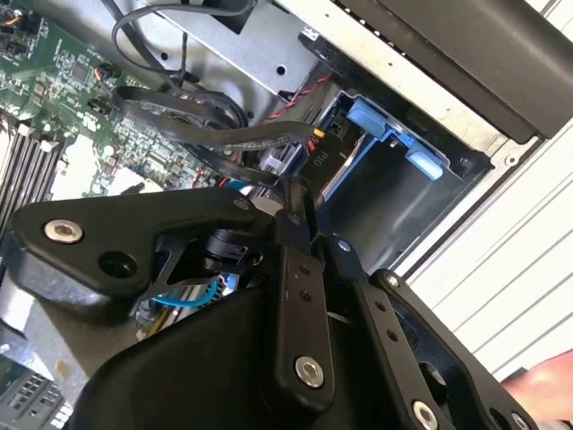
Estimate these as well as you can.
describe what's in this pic A black gripper reaches into an open computer case, holding a dark flat cable near a bay with blue plastic parts, with a green circuit board on the left.
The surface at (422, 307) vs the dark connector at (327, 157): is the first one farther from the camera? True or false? False.
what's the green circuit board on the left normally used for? It connects the computer's electronic components so they can work together.
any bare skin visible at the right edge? Yes, a bit of someone's skin shows near the bottom of the right edge.
